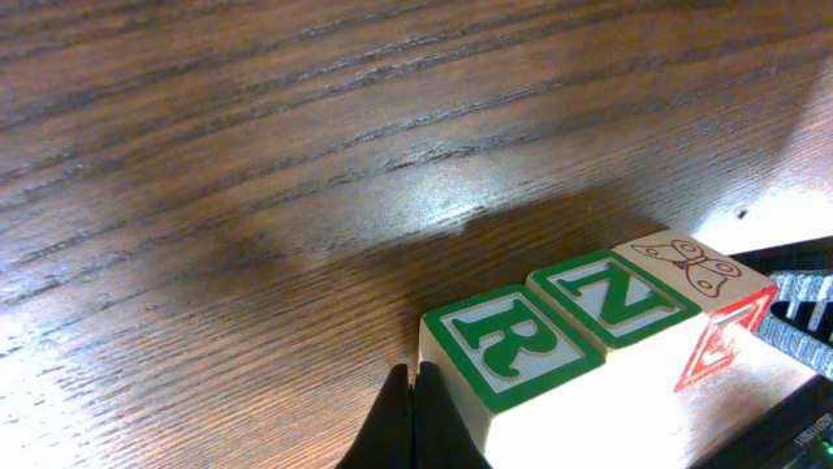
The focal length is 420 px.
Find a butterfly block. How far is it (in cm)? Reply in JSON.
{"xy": [730, 291], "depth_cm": 10.4}
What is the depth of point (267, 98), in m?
0.062
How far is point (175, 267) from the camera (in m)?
0.068
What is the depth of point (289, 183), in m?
0.070
